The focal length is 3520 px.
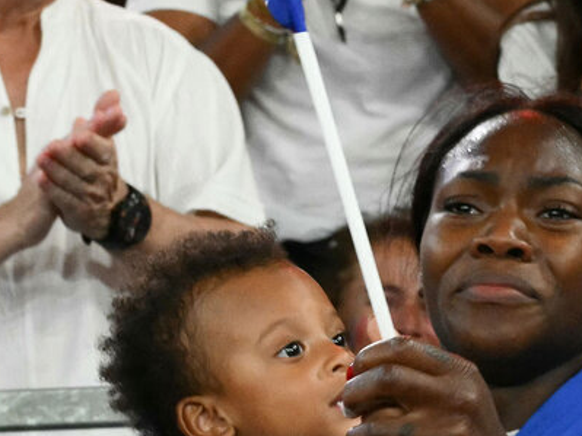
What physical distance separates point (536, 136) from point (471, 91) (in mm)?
668

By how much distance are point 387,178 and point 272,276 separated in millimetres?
2944

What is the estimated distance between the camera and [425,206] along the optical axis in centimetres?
450

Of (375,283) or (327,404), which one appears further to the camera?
(327,404)

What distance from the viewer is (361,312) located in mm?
6437

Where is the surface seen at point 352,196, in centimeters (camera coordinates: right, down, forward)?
(6, -2, 325)

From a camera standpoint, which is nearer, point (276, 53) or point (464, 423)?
point (464, 423)

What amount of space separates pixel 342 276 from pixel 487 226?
274 centimetres

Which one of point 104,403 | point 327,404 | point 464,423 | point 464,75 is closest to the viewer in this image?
point 464,423

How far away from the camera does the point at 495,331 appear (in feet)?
13.0

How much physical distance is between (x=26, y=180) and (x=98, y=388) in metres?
1.15

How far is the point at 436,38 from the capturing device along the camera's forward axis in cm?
712

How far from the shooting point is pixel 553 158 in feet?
13.6

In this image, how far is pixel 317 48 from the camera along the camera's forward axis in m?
7.20

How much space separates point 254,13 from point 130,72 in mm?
387

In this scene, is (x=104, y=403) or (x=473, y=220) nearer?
(x=473, y=220)

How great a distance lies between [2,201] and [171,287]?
226 centimetres

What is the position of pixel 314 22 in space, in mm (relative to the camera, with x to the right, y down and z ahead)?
(48, -399, 7188)

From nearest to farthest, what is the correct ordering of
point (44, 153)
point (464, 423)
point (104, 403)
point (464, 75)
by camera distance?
1. point (464, 423)
2. point (104, 403)
3. point (44, 153)
4. point (464, 75)

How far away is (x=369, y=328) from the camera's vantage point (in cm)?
569

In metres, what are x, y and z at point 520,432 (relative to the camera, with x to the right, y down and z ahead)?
(0.26, 0.25, 4.04)

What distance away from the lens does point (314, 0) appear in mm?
7188

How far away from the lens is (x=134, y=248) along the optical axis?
6.12m
